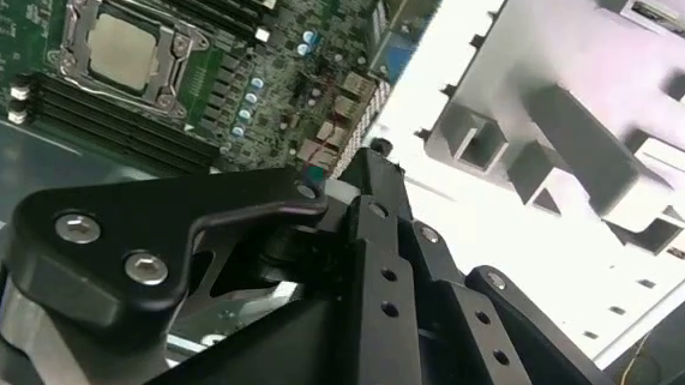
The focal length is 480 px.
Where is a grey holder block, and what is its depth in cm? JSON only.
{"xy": [628, 193], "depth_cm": 23.4}
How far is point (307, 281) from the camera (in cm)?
11.5
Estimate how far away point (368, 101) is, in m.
0.308
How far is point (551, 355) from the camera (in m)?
0.103
